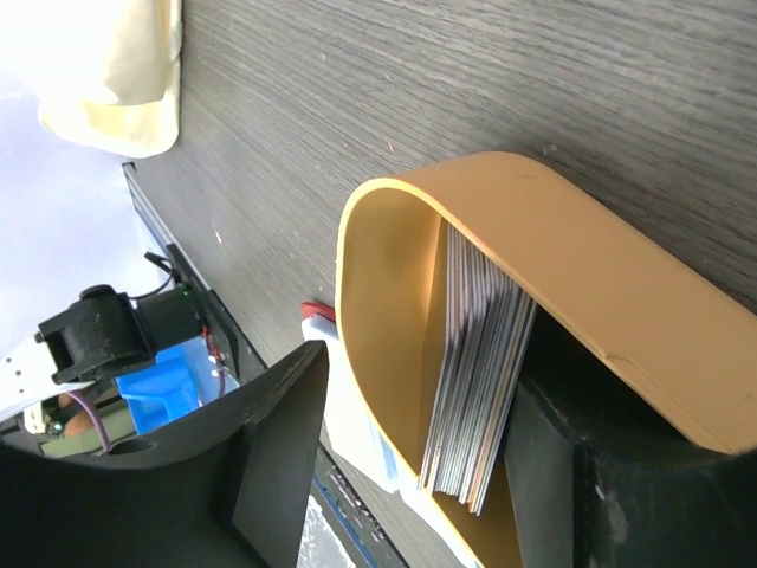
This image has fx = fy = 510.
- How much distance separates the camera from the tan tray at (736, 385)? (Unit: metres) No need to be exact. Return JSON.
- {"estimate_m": 0.08}
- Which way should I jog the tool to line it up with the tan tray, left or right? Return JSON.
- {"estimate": "right"}
